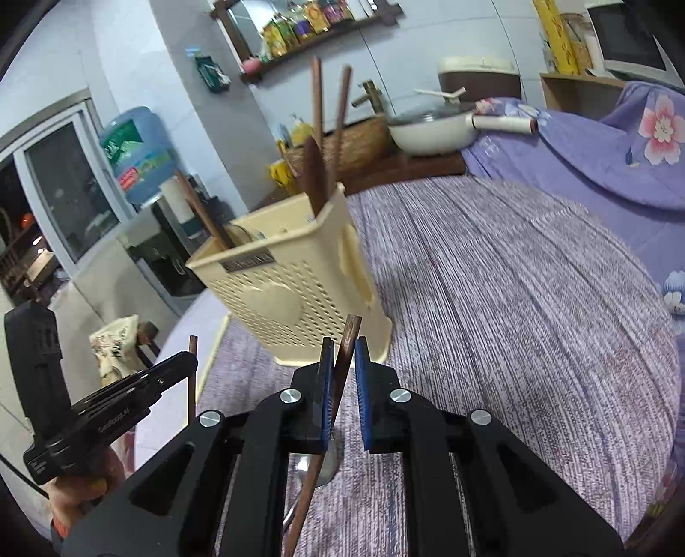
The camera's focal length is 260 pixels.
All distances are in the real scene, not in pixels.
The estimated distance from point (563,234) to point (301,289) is 335mm.
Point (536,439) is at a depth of 123mm.
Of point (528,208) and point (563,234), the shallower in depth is point (563,234).
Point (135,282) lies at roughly 923mm from the camera.
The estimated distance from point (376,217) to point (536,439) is 435mm.
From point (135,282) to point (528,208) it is 1364mm.
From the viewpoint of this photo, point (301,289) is 189mm away.
